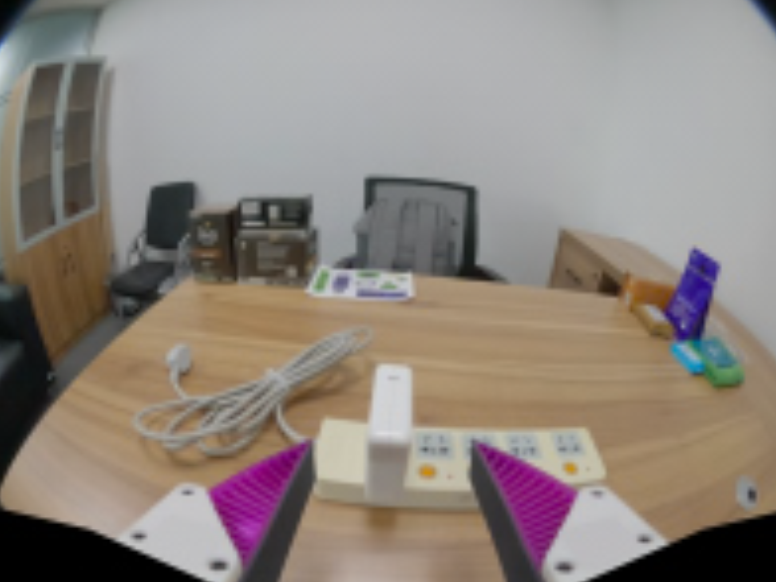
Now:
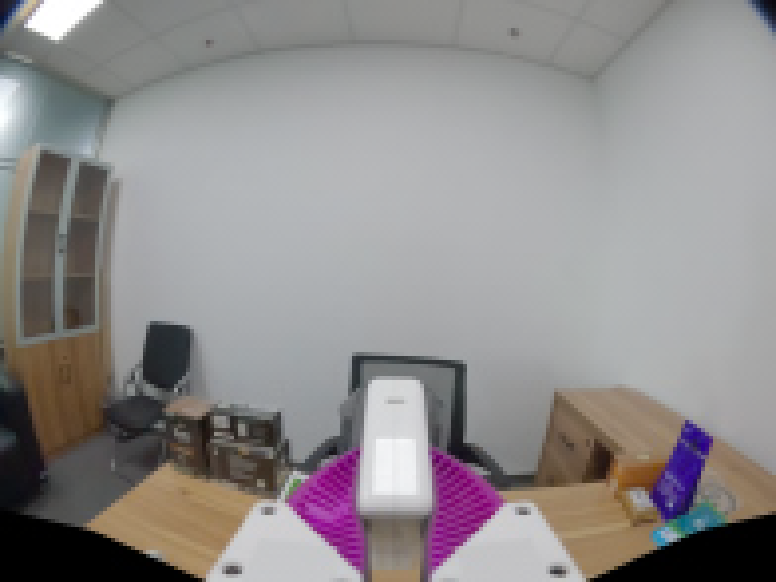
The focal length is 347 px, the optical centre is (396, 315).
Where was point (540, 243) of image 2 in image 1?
[548, 93]
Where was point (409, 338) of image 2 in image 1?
[417, 171]
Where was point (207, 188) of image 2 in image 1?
[208, 50]
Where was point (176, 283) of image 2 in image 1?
[177, 142]
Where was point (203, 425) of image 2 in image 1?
[231, 219]
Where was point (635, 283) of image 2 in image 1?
[640, 145]
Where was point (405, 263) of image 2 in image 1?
[414, 100]
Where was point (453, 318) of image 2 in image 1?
[461, 154]
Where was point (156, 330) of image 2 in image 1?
[158, 193]
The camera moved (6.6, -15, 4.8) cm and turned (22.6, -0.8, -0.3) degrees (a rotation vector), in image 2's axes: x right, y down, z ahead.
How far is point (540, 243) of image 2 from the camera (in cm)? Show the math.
Same point in image 1: (548, 93)
Lens distortion: too large to triangulate
Estimated depth ~ 166.8 cm
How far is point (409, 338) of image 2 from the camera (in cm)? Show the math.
Same point in image 1: (417, 171)
Lens distortion: too large to triangulate
Estimated depth ~ 171.9 cm
